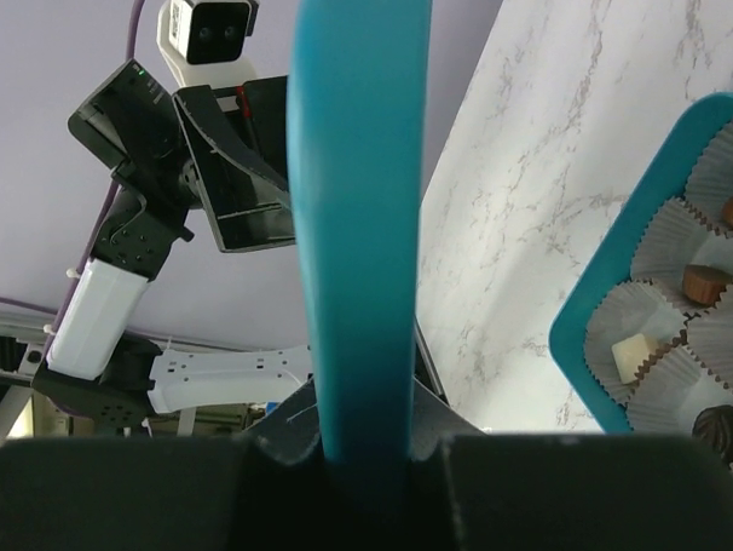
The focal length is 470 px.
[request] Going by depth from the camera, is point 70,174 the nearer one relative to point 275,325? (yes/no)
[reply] yes
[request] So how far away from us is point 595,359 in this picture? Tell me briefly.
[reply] Point 595,359 sits 13.0in from the camera.
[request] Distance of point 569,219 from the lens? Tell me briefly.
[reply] The photo places point 569,219 at a depth of 16.5in.
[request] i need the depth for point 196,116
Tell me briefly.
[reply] Along the camera's viewing axis, point 196,116 is 10.6in out.
